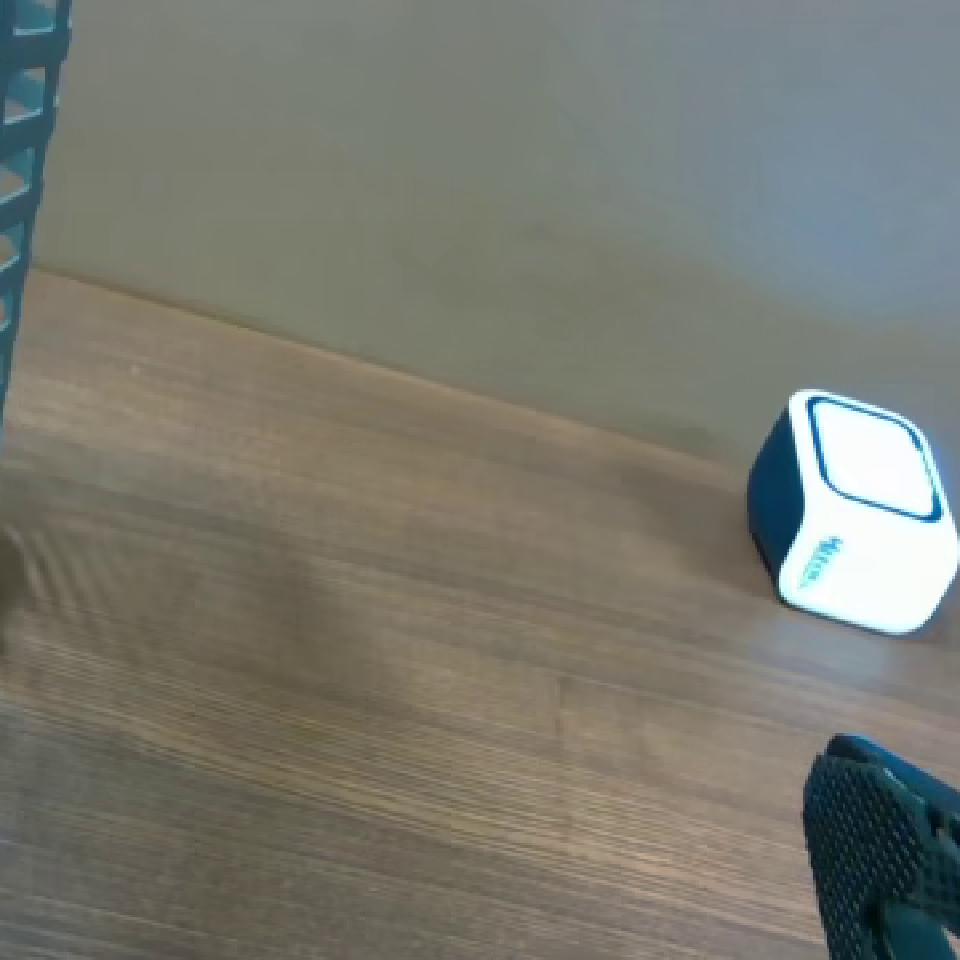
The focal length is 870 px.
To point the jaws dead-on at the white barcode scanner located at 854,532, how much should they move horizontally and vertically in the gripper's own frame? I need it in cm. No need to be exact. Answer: Right by 26 cm / down by 15 cm.
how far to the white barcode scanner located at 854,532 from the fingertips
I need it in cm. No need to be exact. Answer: Approximately 44 cm.
